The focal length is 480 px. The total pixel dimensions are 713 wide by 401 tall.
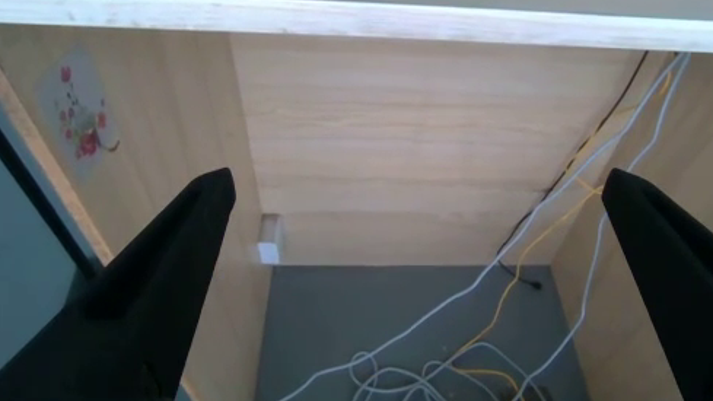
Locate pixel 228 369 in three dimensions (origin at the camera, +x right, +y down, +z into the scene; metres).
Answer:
(-0.225, 0.302, 0.878)

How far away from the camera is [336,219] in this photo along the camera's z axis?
119.5cm

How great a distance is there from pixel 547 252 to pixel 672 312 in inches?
50.08

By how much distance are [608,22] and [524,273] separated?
4.061 ft

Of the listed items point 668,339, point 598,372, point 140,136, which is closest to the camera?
point 668,339

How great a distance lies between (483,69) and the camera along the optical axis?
885 millimetres

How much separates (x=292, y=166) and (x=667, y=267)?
973 millimetres

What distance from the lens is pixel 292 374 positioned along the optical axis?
1161 mm

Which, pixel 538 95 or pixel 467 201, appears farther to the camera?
pixel 467 201

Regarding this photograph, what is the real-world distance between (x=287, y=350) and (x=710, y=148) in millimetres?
982

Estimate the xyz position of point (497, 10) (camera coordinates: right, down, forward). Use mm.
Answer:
(53, -70, 176)

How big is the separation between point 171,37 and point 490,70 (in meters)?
0.56

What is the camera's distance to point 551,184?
3.639ft

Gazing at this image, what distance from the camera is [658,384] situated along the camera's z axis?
0.89 m

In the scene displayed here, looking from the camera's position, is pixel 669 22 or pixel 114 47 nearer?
pixel 669 22

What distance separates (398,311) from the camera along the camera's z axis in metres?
1.26

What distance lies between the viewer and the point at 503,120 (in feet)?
3.19

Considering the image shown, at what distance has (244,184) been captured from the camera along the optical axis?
3.219ft

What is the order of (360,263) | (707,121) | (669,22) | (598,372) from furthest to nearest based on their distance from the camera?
(360,263), (598,372), (707,121), (669,22)

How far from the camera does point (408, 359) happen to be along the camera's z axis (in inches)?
46.51

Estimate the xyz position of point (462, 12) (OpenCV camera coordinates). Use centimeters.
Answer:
(4.0, -6.9, 17.6)

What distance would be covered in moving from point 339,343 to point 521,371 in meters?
0.45
